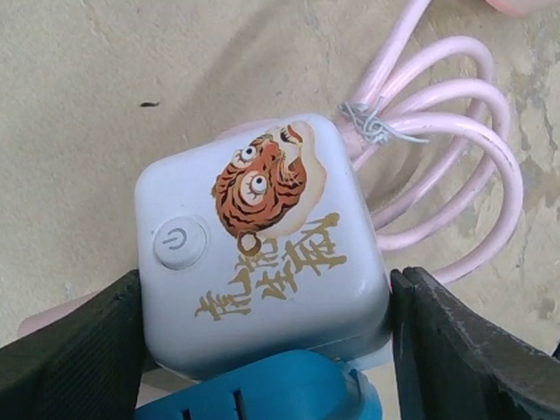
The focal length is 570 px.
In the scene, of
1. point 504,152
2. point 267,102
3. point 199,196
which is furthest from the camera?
point 267,102

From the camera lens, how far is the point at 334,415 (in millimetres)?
123

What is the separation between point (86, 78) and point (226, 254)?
0.121 metres

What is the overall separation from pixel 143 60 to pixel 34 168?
2.29 inches

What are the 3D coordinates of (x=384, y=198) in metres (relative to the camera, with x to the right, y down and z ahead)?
(0.049, -0.006, 0.264)

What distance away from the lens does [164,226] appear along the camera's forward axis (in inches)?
5.51

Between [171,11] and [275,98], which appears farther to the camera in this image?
[275,98]

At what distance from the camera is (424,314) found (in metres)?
0.116

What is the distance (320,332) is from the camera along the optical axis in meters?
0.125

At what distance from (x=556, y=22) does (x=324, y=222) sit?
24.7 centimetres

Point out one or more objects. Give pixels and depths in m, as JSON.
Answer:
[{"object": "white cube socket", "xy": [262, 244], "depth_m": 0.132}]

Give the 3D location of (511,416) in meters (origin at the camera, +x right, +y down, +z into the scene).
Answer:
(0.030, 0.027, 0.073)

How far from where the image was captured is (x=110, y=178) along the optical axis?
0.745ft

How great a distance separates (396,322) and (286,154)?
0.049 meters

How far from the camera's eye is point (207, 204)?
14.1 centimetres

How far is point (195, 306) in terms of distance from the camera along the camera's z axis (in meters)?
0.131

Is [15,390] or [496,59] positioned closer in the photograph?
[15,390]

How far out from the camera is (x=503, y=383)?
0.078 m
